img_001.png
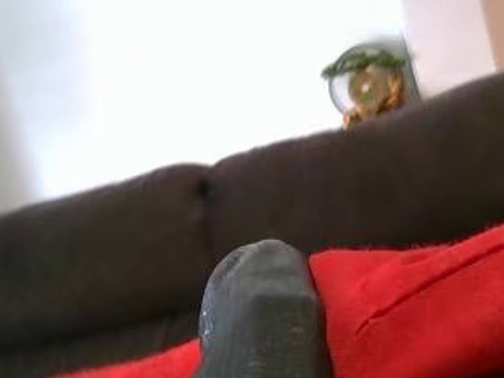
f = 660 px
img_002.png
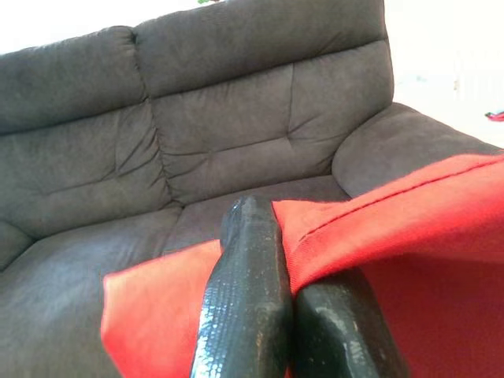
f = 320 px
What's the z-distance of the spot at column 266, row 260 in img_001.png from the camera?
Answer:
Roughly 8.0 centimetres.
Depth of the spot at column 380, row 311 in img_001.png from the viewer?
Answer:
I'd say 6.4 centimetres.
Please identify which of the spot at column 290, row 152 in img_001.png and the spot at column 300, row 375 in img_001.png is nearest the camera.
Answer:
The spot at column 300, row 375 in img_001.png is in front.
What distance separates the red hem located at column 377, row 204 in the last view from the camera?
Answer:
Estimated at 6.4 centimetres.
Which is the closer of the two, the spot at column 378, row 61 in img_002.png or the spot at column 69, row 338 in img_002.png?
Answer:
Pretty sure it's the spot at column 69, row 338 in img_002.png.
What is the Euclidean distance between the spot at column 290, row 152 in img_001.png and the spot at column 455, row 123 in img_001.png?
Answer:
Just about 23.1 centimetres.
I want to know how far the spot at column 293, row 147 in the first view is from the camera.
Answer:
I'd say 95.5 centimetres.
